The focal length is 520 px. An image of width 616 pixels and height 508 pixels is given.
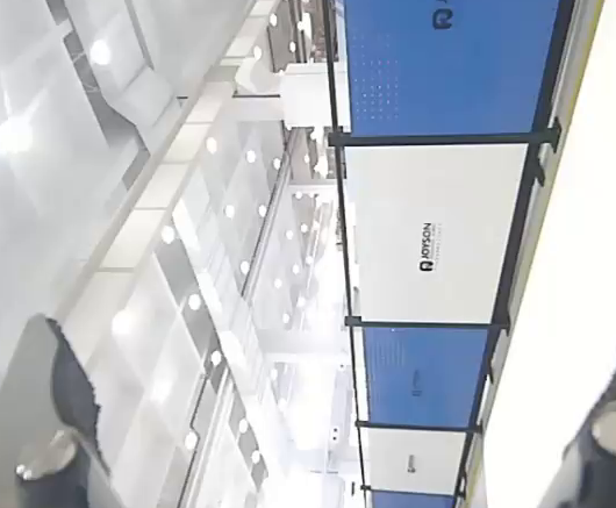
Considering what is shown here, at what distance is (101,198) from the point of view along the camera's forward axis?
185.67 inches

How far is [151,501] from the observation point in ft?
15.992

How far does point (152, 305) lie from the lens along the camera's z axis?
494.0 centimetres

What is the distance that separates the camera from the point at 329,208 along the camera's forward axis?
19.248ft

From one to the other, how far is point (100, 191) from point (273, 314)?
2.290 metres

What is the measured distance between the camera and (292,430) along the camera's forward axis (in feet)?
19.482

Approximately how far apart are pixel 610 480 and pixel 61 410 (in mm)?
91

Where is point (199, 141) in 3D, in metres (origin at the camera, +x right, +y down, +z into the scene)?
(-1.009, -1.065, 5.231)

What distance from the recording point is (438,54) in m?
1.764

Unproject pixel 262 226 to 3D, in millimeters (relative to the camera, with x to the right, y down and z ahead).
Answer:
(-466, -283, 5912)

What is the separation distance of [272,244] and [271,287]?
500 mm

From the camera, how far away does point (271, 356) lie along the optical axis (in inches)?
236.92

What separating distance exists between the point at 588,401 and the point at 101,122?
4925 mm

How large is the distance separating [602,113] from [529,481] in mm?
440

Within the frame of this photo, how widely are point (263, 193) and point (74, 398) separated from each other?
590.7 centimetres

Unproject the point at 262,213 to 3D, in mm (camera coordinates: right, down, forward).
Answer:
(-468, -426, 5941)

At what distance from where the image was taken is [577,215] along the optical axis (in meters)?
0.435

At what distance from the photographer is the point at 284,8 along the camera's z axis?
20.515ft
